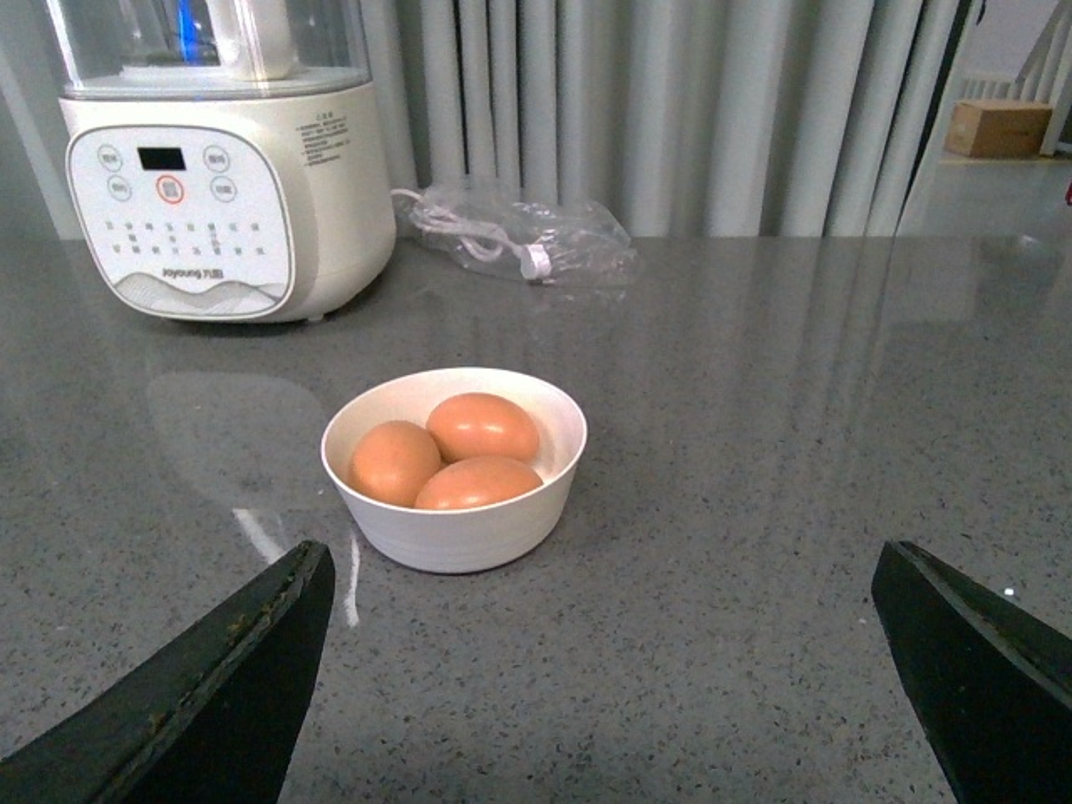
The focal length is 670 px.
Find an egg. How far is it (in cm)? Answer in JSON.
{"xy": [489, 478], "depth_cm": 27.4}
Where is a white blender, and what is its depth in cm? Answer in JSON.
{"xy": [228, 168], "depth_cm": 42.5}
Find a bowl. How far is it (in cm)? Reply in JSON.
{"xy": [471, 540], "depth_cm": 26.5}
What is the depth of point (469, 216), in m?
0.66
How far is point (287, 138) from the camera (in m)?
0.43
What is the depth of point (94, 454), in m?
0.37
